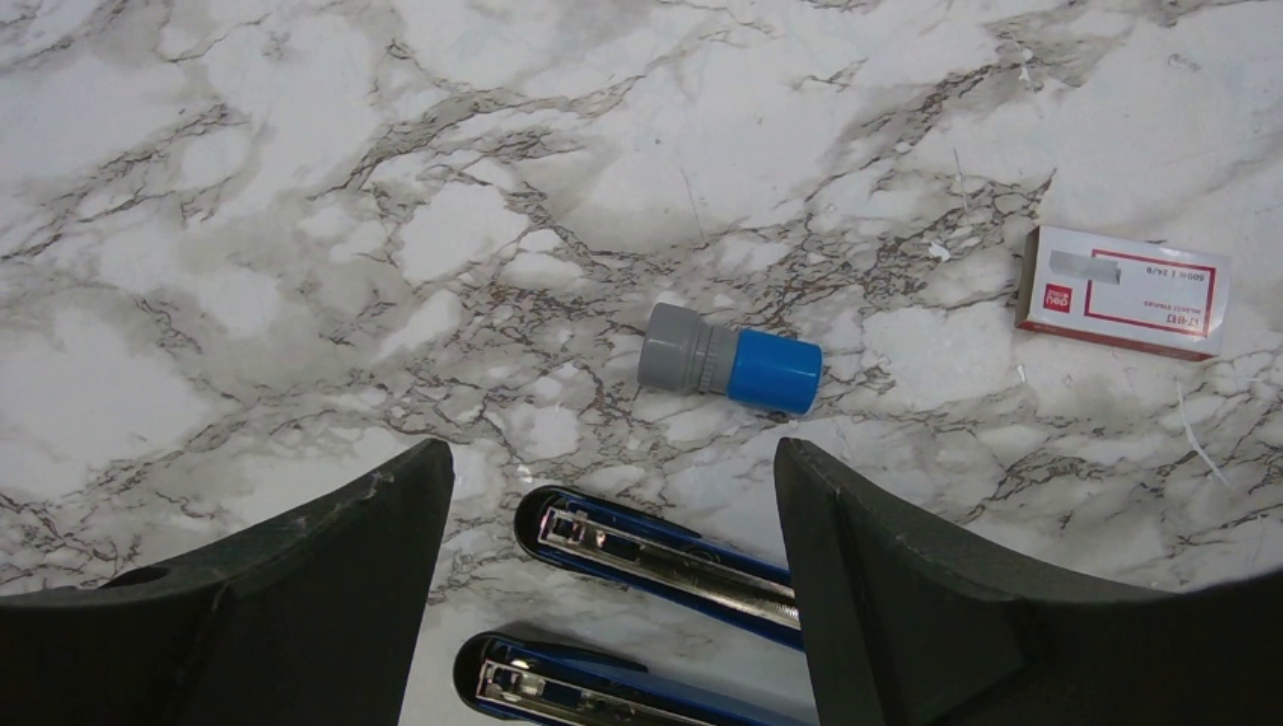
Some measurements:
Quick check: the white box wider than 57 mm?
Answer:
no
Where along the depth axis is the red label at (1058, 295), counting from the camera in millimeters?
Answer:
around 245 mm
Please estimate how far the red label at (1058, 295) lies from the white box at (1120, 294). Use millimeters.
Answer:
around 23 mm
